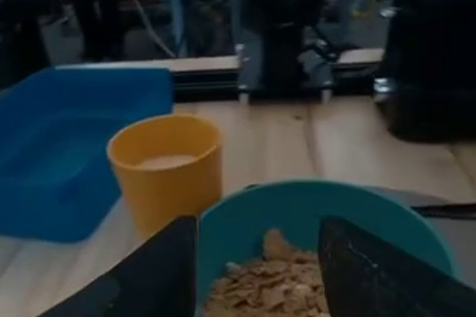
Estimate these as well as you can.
> To push the cup away from the gripper, which side of it should your hand go on, right or left, as seen from the camera?
right
> Measuring the cup's sideways offset from the gripper along the camera's left-to-right axis, is it positive or negative?
negative
